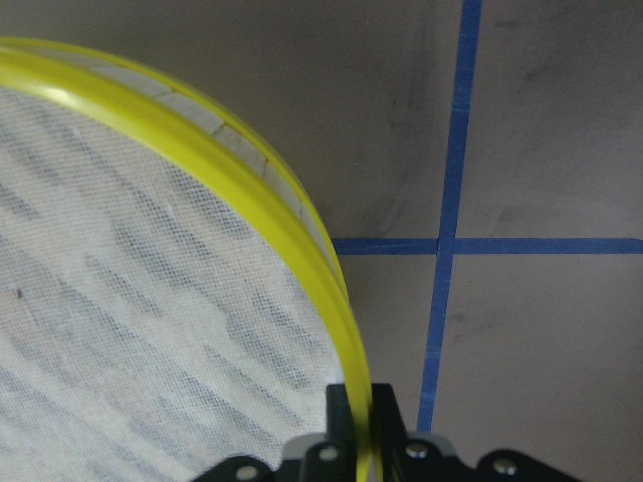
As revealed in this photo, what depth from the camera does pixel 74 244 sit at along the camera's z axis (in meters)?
0.18

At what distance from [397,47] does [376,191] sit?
0.07 meters

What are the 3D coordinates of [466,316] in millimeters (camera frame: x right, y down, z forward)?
(86, 49, 288)

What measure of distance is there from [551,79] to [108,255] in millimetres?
234

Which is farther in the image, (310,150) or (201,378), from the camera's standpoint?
(310,150)

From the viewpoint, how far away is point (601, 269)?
285mm

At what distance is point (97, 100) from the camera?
10.6 centimetres

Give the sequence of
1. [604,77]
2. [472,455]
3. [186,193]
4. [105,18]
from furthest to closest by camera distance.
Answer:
[472,455]
[604,77]
[105,18]
[186,193]

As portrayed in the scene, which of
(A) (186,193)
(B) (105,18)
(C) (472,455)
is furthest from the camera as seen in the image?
(C) (472,455)

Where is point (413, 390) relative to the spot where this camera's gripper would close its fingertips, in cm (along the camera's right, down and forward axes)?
(4.5, 3.9, 14.2)

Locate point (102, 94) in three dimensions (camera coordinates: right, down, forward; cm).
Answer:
(-5.1, -3.3, 10.5)

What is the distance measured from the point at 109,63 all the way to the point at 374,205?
167 mm

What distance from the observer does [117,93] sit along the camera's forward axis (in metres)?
0.11

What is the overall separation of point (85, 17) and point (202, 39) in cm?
5.5

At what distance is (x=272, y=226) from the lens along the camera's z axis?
118mm

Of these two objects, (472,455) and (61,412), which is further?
(472,455)

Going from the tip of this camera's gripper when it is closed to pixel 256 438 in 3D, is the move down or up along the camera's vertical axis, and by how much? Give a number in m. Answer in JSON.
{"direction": "down", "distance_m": 0.030}

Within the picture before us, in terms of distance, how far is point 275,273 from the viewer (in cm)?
17.0

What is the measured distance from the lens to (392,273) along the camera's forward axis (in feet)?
0.90

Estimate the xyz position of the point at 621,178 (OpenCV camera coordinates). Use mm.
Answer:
(169, -34, 266)

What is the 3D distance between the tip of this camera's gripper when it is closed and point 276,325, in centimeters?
4.6

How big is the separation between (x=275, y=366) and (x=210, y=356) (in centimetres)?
3.0

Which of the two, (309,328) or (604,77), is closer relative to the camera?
(309,328)

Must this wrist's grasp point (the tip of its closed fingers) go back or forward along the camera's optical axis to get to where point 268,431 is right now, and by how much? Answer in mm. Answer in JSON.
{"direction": "forward", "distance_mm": 46}

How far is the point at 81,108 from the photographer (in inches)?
4.32

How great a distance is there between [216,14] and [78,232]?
12.2 cm

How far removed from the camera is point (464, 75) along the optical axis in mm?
242
